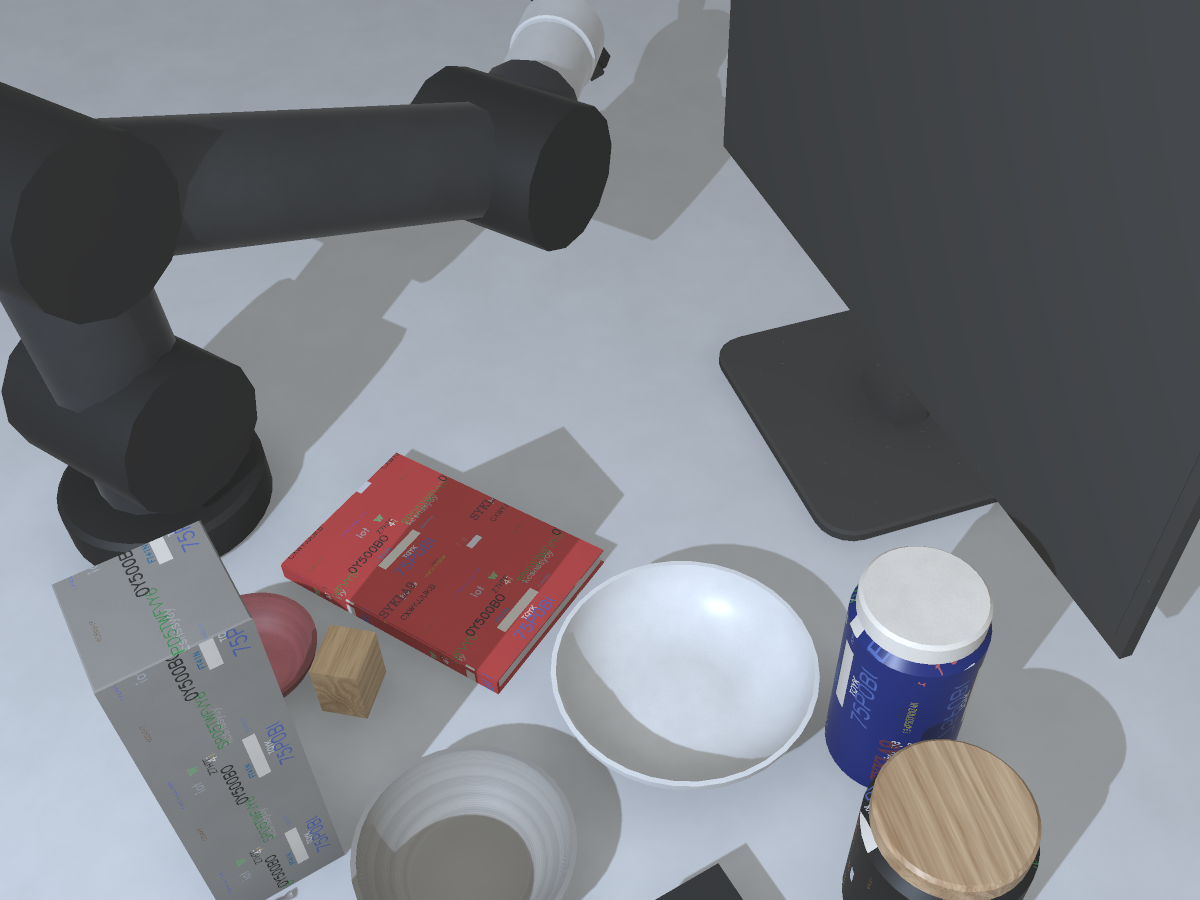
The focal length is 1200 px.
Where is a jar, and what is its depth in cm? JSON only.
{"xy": [944, 828], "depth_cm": 56.0}
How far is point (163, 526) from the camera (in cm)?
79.6
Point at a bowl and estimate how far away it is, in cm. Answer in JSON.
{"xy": [685, 675], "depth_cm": 73.9}
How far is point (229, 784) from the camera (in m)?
0.571
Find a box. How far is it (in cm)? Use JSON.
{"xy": [201, 712], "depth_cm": 52.9}
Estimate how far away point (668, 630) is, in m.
0.759
